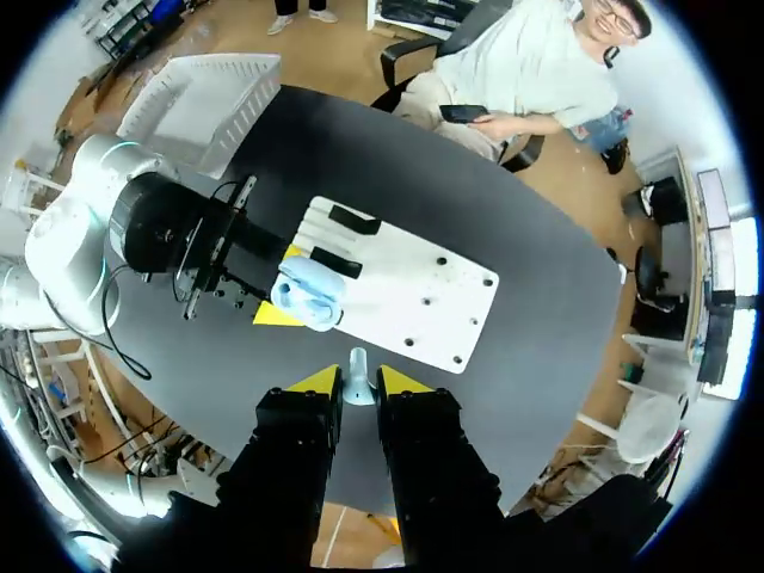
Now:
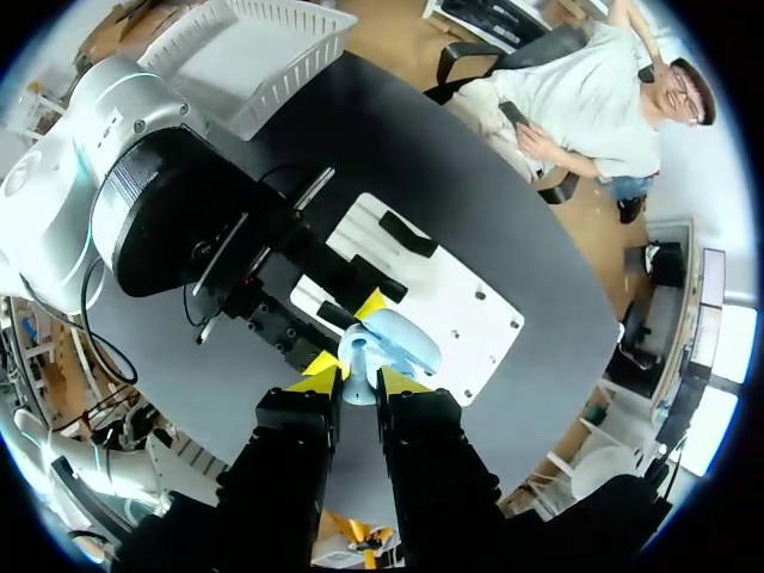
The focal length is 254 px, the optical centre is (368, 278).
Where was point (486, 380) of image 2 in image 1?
[474, 343]
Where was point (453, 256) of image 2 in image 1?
[402, 229]
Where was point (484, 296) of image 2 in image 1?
[445, 261]
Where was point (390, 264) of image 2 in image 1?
[349, 250]
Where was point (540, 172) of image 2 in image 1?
[504, 144]
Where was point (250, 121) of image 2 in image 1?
[216, 162]
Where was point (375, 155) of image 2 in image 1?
[320, 164]
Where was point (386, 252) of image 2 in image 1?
[344, 241]
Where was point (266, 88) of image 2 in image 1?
[221, 133]
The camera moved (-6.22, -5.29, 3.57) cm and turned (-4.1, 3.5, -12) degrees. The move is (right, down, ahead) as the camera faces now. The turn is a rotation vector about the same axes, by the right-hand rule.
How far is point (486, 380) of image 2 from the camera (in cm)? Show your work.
Same point in image 1: (474, 343)
Lens distortion: too large to triangulate
Depth by eye ~ 32.8 cm
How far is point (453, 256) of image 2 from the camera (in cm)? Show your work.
Same point in image 1: (402, 229)
Lens distortion: small
With the camera's turn undone = (402, 229) rotated by (4.1, -3.5, 12) degrees = (398, 217)
Disparity in x = 398 - 453 = -55 px
Pixels from centre = 398 - 368 = 30 px
Depth = (focal length * move right - pixels from centre * move ahead) / disparity = (254 * (-6.22) - 30 * 3.57) / (-55) = (-1579.88 - 107.1) / (-55) = -1686.98 / (-55) = 30.7 cm
